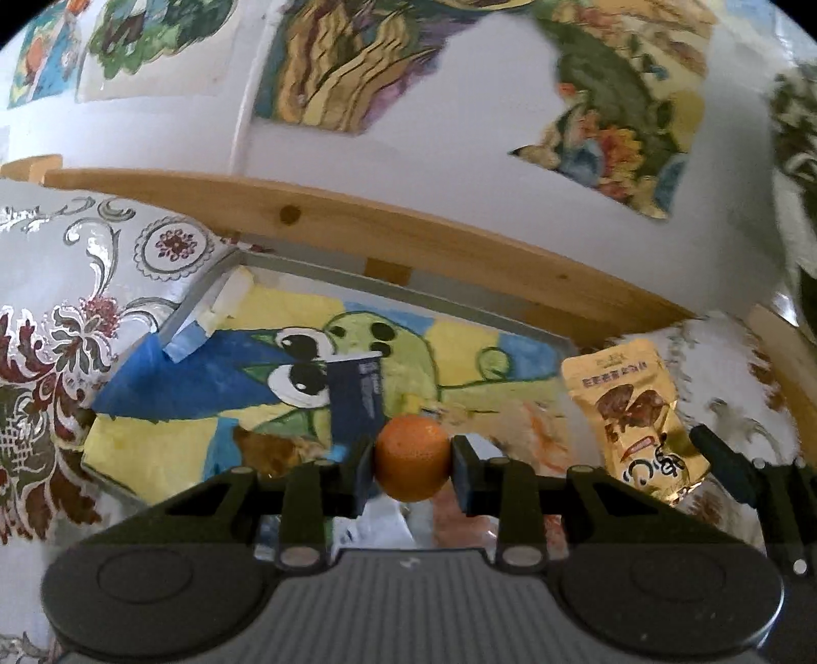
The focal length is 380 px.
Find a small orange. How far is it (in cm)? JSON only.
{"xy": [412, 448], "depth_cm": 13.4}
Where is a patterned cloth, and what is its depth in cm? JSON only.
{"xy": [97, 270], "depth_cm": 20.7}
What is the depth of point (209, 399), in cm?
24.0
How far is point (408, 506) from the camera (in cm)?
20.8
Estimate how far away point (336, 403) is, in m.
0.267
